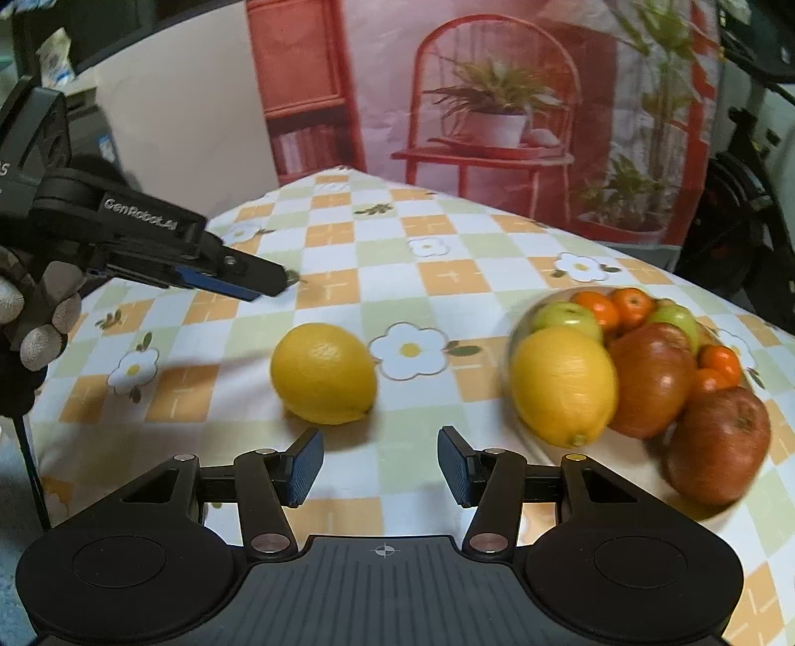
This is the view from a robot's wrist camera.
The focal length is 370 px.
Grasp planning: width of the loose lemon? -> That'd be about 0.057 m.
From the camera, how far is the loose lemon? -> Close to 0.183 m.
